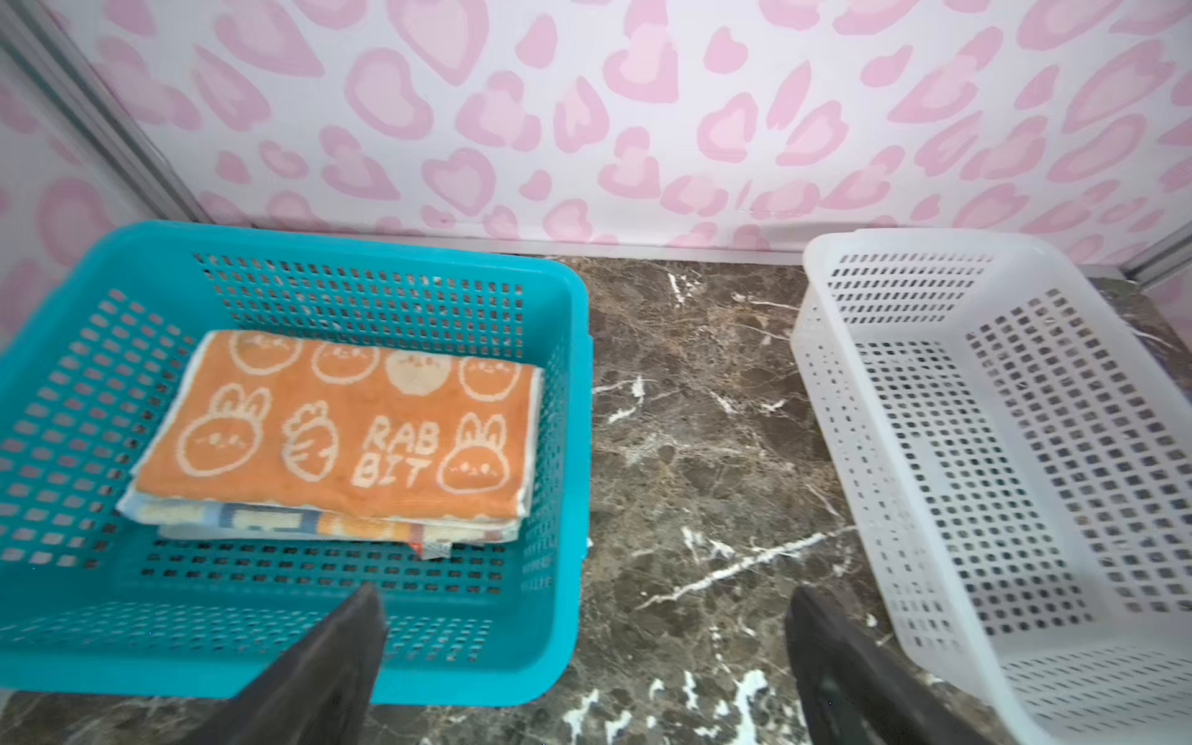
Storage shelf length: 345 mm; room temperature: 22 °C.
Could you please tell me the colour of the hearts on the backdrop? Pink
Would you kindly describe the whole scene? Two open baskets with perforated sides sit on a dark, marble-patterned surface in front of a patterned backdrop. The one on the left holds a small stack of folded cloth with cartoon rabbit designs on top, while the one on the right is empty. Two dark, blurry gripper fingers show at the bottom edge.
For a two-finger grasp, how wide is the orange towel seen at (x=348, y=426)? Approx. 12.1 cm
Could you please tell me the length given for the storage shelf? The storage shelf's length is given as 345 mm.
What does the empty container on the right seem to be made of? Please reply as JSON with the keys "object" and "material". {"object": "empty container on the right", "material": "plastic"}
